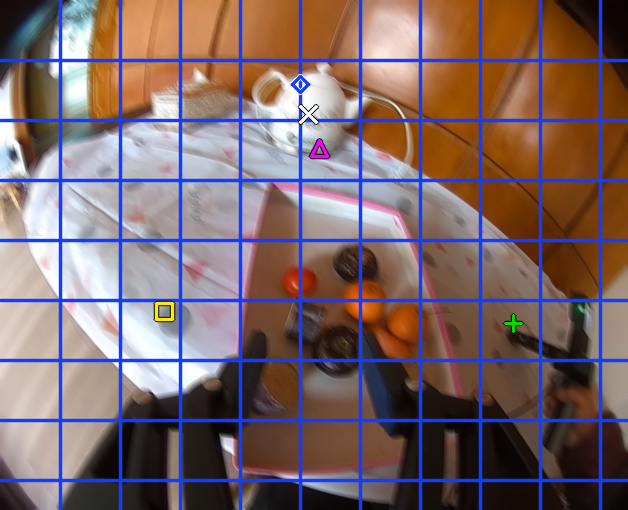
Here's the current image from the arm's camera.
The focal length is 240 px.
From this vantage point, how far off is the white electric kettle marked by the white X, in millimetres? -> 369
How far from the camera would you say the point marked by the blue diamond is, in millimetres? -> 348
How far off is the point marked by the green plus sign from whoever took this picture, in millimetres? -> 316
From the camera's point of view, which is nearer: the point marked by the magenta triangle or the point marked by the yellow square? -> point marked by the yellow square
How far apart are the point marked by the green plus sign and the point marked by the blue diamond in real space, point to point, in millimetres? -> 588
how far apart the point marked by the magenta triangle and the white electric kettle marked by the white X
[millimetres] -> 78
